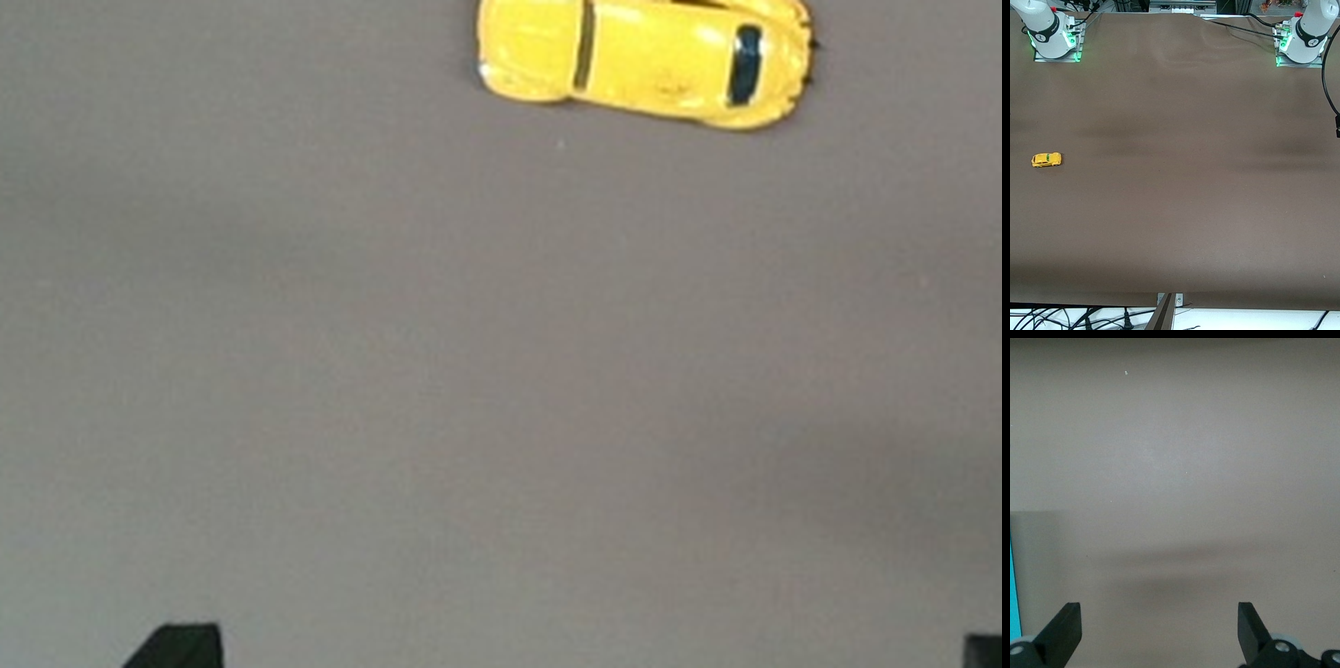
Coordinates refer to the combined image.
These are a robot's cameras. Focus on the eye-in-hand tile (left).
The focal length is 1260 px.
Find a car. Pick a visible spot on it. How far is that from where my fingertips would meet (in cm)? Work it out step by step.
Where the fingertips would meet: pixel (603, 660), depth ≈ 16.4 cm
Car: pixel (639, 40), depth ≈ 38.4 cm
Forward = object depth - fingertip depth = 38.4 - 16.4 = 22.0 cm
Right of the fingertips ≈ -0.3 cm
Down from the fingertips ≈ -10.9 cm
Distance = sqrt(forward^2 + right^2 + down^2) = sqrt(22.0^2 + (-0.3)^2 + (-10.9)^2) = 24.6 cm
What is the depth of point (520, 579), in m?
0.475
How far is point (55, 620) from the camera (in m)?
0.493
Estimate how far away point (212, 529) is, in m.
0.478
